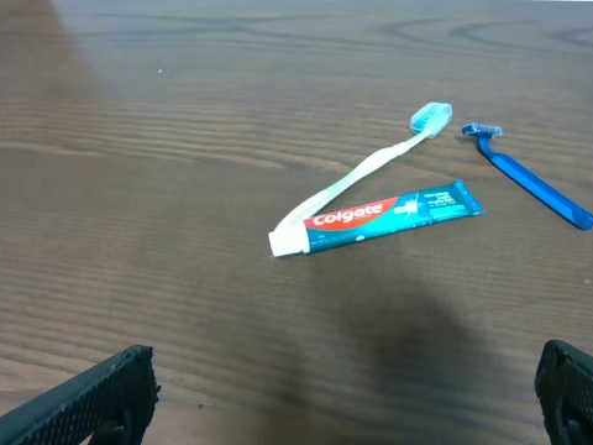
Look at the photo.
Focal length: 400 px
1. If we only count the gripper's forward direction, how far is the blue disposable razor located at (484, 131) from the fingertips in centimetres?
The blue disposable razor is 25.3cm ahead.
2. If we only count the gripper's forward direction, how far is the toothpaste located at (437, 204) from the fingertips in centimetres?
The toothpaste is 18.2cm ahead.
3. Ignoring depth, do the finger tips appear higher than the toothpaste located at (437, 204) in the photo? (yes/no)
No.
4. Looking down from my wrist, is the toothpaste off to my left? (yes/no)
No.
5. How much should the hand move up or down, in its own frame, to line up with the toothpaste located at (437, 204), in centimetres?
Move 3.8cm down.
